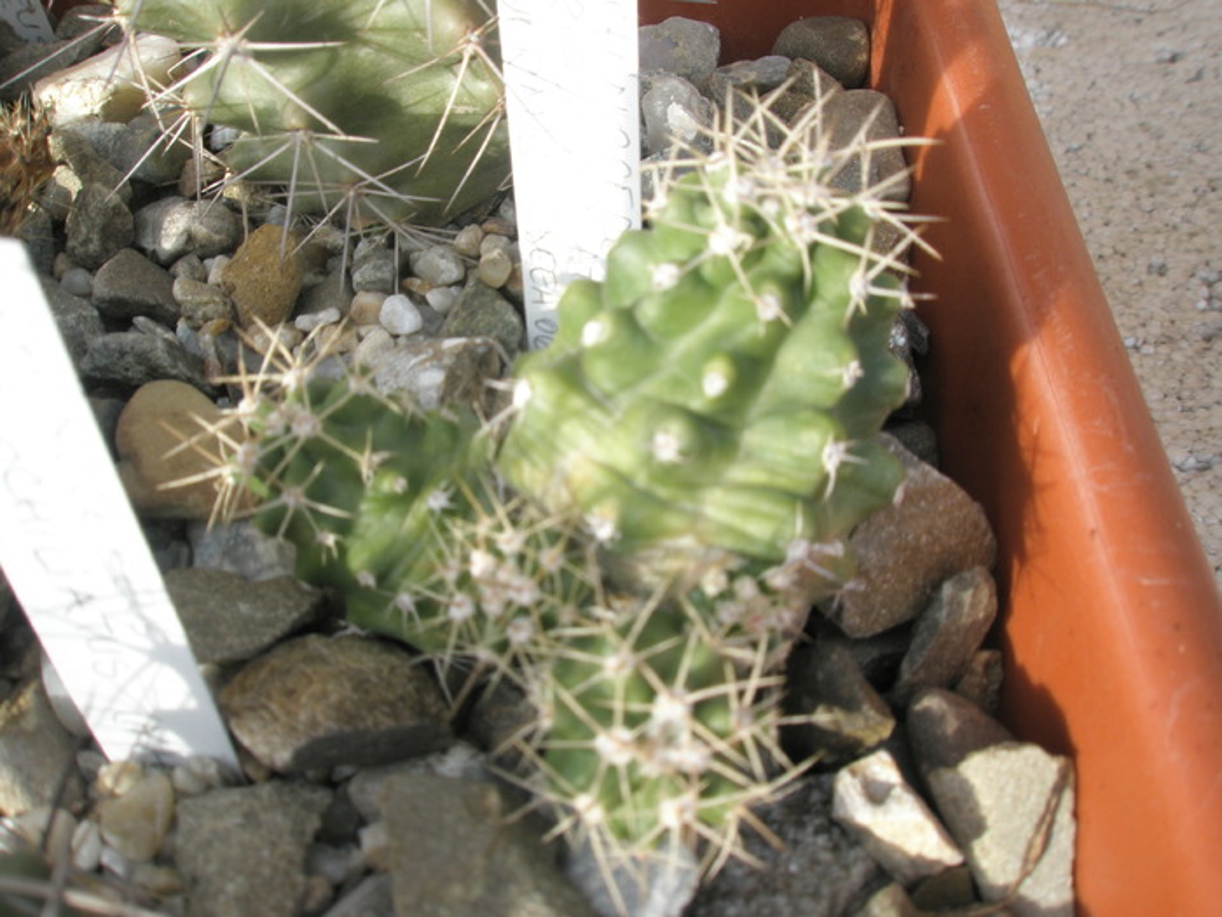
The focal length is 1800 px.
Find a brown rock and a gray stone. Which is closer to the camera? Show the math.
Brown rock: pixel (912, 549), depth ≈ 22.6 cm
Gray stone: pixel (334, 704), depth ≈ 20.1 cm
Compare the depths: 20.1 < 22.6
Answer: gray stone
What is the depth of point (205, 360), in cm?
25.7
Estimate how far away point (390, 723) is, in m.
0.201
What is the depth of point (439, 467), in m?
0.205
